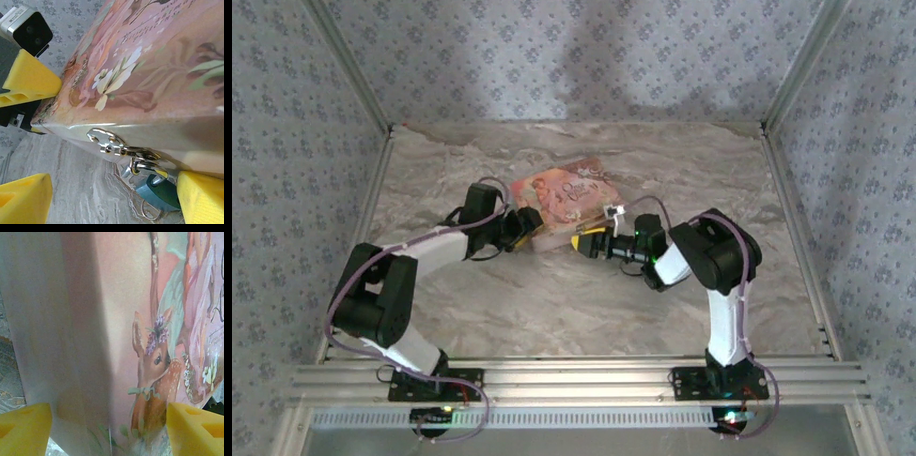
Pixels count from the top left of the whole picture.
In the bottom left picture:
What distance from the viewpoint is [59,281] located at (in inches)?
2.48

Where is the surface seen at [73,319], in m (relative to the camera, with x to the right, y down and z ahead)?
(-0.014, -0.009, 0.064)

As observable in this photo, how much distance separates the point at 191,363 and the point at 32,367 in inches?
3.74

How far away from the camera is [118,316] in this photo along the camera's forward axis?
61 millimetres

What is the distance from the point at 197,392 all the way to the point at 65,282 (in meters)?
0.118

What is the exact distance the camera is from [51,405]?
9.5cm

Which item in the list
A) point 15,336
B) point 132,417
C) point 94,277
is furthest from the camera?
point 15,336

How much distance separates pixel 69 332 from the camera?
0.067 m

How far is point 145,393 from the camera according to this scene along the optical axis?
0.078 meters

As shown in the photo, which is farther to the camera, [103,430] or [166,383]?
[166,383]

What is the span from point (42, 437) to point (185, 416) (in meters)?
0.064

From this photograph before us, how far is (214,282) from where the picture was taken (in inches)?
4.86

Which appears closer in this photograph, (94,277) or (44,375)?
(94,277)

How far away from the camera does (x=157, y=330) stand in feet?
0.258

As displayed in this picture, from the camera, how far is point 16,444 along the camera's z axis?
0.195 ft

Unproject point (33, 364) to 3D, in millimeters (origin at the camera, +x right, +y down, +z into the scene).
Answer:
(-43, 11, 99)

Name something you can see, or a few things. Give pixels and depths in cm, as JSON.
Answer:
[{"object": "box", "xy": [94, 325], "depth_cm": 5.8}]

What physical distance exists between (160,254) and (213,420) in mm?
68
